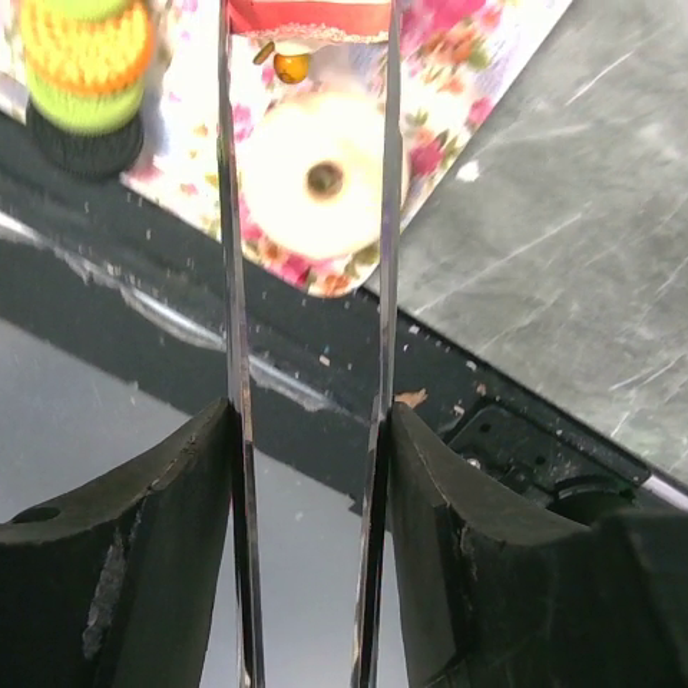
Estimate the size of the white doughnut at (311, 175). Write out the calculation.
True size ≈ 6.7 cm
Edges: (312, 93), (312, 258)
Apparent size = 258 − 93 = 165 px
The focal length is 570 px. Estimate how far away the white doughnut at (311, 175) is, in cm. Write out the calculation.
Depth = focal length × true size / apparent size = 570 × 6.7 / 165 = 23.1 cm
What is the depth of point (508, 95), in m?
0.245
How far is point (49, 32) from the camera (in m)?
0.212
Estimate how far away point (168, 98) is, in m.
0.246
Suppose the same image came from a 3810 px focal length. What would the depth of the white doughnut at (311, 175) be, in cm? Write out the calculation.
Depth = focal length × true size / apparent size = 3810 × 6.7 / 165 = 154.7 cm
